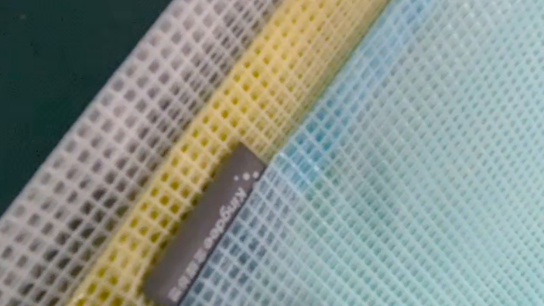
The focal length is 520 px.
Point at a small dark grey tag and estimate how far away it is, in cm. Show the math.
Location: (179, 266)
Edges: (154, 302), (253, 153)
Apparent size = sqrt((253 - 154)^2 + (302 - 153)^2) = 179 px
True size: about 3.4 cm
Distance = focal length * true size / apparent size = 520 * 3.4 / 179 = 9.9 cm
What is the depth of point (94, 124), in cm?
9.4
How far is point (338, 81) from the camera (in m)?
0.111
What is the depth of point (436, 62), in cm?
12.2
